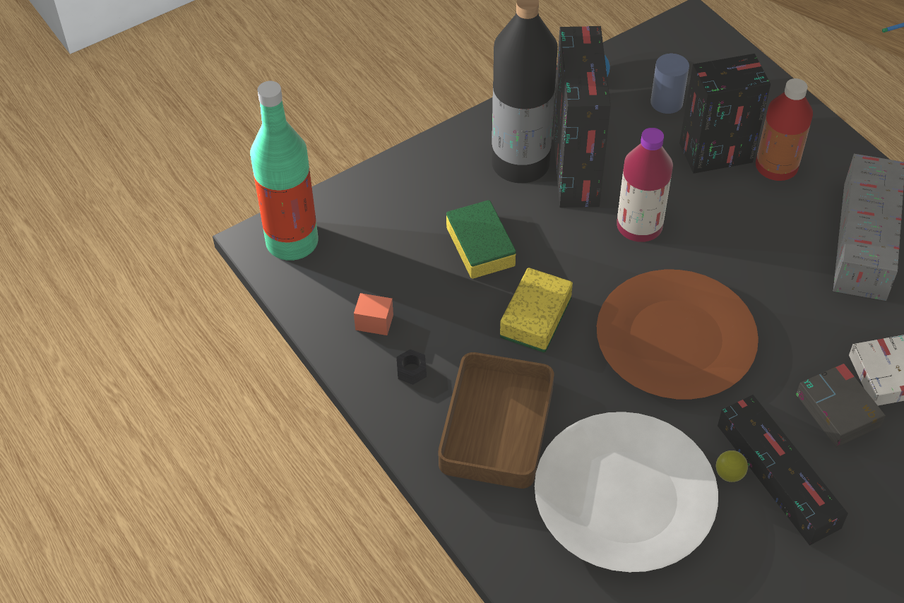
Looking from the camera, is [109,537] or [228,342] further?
[228,342]

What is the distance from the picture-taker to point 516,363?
191.2cm

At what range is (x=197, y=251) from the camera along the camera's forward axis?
9.750 ft

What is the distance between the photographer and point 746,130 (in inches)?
82.81

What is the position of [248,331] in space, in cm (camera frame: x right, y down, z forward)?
(-40.2, 5.9, 284.7)

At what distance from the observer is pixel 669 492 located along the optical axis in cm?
182.1

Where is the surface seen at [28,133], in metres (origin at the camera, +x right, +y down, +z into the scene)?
(-0.933, -0.370, 3.179)

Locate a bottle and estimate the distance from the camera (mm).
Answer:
[282,181], 1927 mm

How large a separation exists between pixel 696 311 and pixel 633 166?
217 mm

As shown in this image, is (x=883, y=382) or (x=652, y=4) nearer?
(x=883, y=382)

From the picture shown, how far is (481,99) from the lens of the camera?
10.607 ft

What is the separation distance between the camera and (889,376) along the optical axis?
1.897m

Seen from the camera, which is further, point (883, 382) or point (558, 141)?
point (558, 141)

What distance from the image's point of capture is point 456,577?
2.521 meters

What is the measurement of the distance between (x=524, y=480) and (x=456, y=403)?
15.4cm

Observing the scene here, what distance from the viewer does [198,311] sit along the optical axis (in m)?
2.878

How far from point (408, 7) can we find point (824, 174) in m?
1.517

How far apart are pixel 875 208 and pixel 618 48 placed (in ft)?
1.713

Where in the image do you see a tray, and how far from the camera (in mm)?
(496,420), 1889 mm
